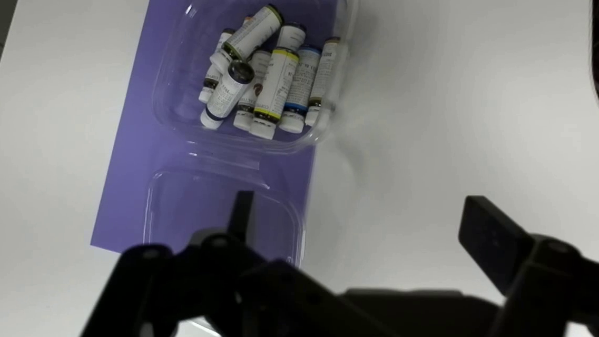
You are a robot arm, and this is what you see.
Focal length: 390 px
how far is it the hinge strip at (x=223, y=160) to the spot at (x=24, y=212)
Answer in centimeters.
Roughly 32.5 centimetres
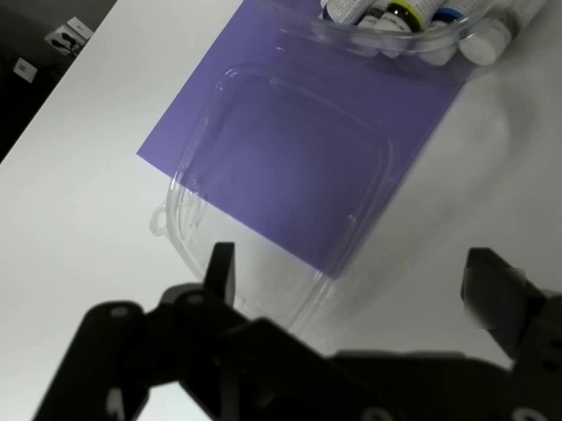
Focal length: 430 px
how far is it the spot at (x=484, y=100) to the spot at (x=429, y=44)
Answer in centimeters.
Roughly 4.4 centimetres
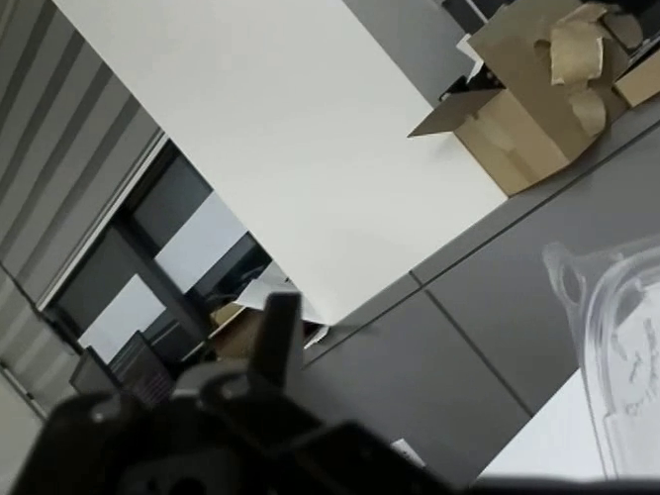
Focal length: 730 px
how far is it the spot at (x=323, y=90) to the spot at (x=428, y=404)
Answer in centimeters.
Roughly 96.4 centimetres
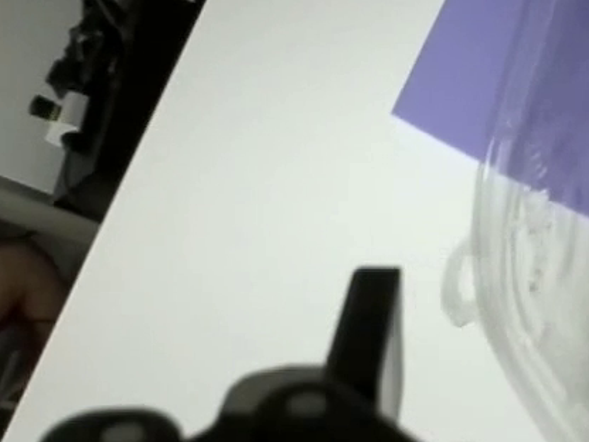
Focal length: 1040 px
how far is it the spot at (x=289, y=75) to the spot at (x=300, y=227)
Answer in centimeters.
Roughly 9.9 centimetres
